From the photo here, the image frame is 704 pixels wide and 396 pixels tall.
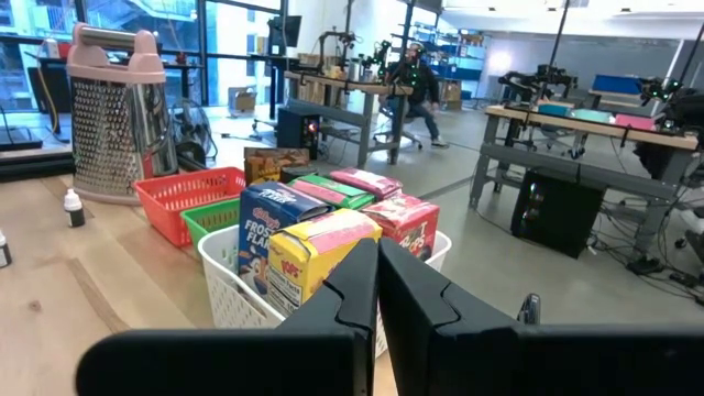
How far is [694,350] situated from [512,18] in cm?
432.5

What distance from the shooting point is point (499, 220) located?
2.30m

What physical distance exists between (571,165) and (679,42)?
2.65 metres

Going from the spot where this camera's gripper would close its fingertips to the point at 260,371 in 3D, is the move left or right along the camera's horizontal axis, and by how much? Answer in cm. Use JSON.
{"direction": "left", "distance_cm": 1.9}

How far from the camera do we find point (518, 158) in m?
2.02

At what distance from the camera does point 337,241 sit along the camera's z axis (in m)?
0.23

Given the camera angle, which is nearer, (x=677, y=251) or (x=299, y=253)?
(x=299, y=253)

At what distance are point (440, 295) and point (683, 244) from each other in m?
2.83

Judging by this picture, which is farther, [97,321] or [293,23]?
[293,23]

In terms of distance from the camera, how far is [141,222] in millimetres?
484

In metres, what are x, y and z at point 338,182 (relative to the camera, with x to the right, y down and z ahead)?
(-0.012, -0.016, 0.343)

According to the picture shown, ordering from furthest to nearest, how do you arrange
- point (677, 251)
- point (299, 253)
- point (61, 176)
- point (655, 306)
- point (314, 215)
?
point (677, 251), point (655, 306), point (61, 176), point (314, 215), point (299, 253)

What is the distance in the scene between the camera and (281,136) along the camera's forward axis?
333.4 centimetres

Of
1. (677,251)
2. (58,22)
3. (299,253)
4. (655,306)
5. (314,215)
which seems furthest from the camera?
(58,22)

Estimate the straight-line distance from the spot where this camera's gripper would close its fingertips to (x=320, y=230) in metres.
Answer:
0.13

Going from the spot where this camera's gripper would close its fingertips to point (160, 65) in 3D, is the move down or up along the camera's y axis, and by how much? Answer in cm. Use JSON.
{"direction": "up", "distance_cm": 21.5}

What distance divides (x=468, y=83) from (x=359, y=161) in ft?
6.33

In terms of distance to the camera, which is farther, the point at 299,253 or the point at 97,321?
the point at 97,321

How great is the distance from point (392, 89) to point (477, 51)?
190.8 centimetres

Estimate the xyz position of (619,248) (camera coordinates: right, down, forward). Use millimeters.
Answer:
(1584, 293, 2074)

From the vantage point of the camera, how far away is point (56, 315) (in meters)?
0.31

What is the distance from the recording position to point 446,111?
13.770 ft

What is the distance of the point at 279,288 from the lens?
0.23 m

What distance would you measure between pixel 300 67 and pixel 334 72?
0.60 meters

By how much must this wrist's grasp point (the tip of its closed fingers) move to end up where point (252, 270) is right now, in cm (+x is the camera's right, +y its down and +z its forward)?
(-9.3, 4.2, 19.0)

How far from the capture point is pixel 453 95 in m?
4.00

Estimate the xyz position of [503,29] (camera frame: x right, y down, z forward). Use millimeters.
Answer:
(1581, -1748, 3659)
